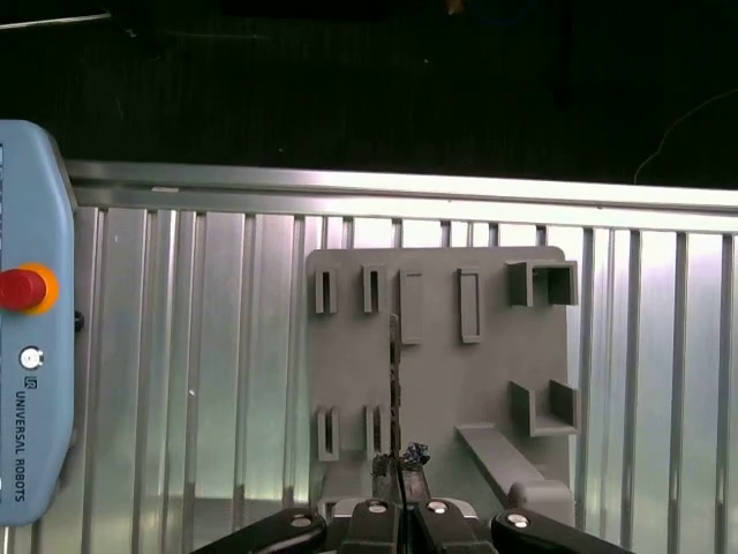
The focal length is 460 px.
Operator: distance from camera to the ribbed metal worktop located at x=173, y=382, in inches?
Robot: ~14 inches
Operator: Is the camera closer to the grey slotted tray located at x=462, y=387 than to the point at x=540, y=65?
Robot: yes
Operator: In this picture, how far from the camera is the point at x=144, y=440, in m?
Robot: ~0.36 metres
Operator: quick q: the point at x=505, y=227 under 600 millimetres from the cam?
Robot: yes
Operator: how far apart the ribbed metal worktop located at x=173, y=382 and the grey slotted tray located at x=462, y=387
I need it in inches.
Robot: ~9 inches
